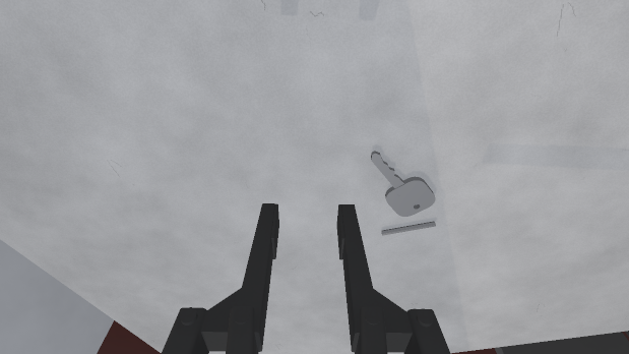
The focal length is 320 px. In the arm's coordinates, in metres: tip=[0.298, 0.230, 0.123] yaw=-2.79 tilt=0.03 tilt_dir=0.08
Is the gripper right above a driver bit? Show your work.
Driver bit: at (409, 228)
Spot straight below the gripper: (311, 145)
Offset right in the image: about 0.065 m
Offset up in the image: about -0.061 m
Image right, in the arm's axes = (cos(yaw), sin(yaw)) = (cos(-2.79), sin(-2.79)) = (-0.939, -0.344)
Image up, in the arm's axes = (-sin(yaw), cos(yaw)) = (0.344, -0.939)
Move = offset right * image right + offset up * image up = 0.065 * (-0.939, -0.344) + (-0.061) * (0.344, -0.939) = (-0.082, 0.035) m
Goal = tip + move = (0.298, 0.230) + (-0.082, 0.035) = (0.216, 0.265) m
Length of the move = sqrt((-0.082)^2 + 0.035^2) = 0.089 m
Lined up (within 0.02 m)? 0.089 >= 0.02, so no
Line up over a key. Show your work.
Key: at (404, 190)
Spot straight below the gripper: (311, 145)
Offset right in the image: about 0.056 m
Offset up in the image: about -0.028 m
Image right, in the arm's axes = (cos(yaw), sin(yaw)) = (cos(-2.79), sin(-2.79)) = (-0.939, -0.344)
Image up, in the arm's axes = (-sin(yaw), cos(yaw)) = (0.344, -0.939)
Move = offset right * image right + offset up * image up = 0.056 * (-0.939, -0.344) + (-0.028) * (0.344, -0.939) = (-0.062, 0.007) m
Goal = tip + move = (0.298, 0.230) + (-0.062, 0.007) = (0.236, 0.237) m
Length of the move = sqrt((-0.062)^2 + 0.007^2) = 0.062 m
Lined up before moving (within 0.02 m)? 0.062 >= 0.02, so no
